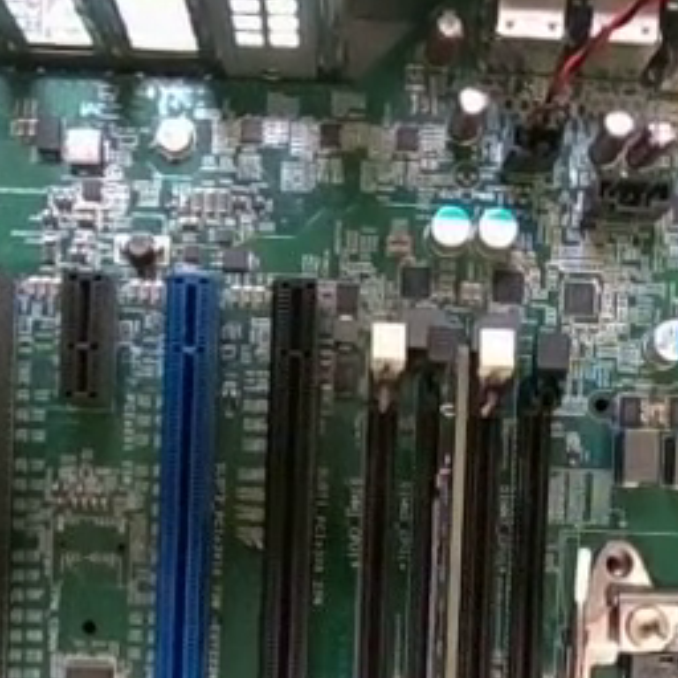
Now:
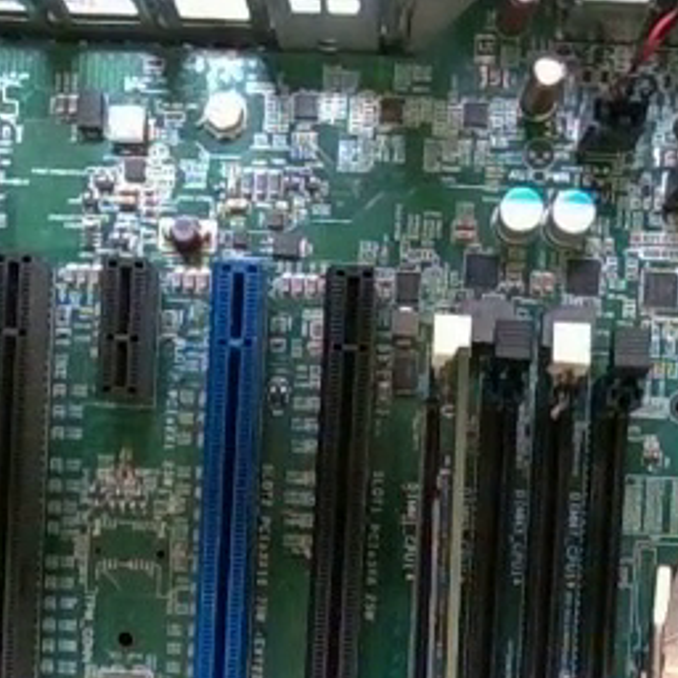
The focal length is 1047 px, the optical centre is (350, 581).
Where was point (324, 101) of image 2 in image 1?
[268, 126]
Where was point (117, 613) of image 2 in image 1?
[81, 603]
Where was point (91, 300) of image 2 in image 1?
[52, 311]
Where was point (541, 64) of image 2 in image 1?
[466, 94]
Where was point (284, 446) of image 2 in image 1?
[235, 445]
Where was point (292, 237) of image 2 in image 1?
[240, 251]
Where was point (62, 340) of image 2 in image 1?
[24, 348]
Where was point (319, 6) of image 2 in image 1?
[262, 39]
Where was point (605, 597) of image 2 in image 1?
[532, 580]
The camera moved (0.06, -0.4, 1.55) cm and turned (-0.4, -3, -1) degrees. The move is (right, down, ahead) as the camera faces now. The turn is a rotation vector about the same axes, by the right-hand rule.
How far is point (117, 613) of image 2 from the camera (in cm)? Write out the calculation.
Same point in image 1: (81, 603)
Lens distortion: small
With the camera's turn undone = (81, 603) rotated by (0.4, 3, 1) degrees = (138, 591)
Disparity in y = 591 - 613 = -22 px
Pixels from centre = 591 - 581 = 10 px
Depth = (focal length * move down - pixels from centre * move ahead) / disparity = (1047 * (-0.4) - 10 * 1.55) / (-22) = (-418.8 - 15.5) / (-22) = -434.3 / (-22) = 19.7 cm
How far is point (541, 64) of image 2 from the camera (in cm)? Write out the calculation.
Same point in image 1: (466, 94)
Lens distortion: small
With the camera's turn undone = (466, 94) rotated by (0.4, 3, 1) degrees = (531, 84)
Disparity in y = 84 - 64 = 20 px
Pixels from centre = 84 - 581 = -497 px
Depth = (focal length * move down - pixels from centre * move ahead) / disparity = (1047 * (-0.4) - (-497) * 1.55) / 20 = (-418.8 - (-770.35)) / 20 = 351.55 / 20 = 17.6 cm
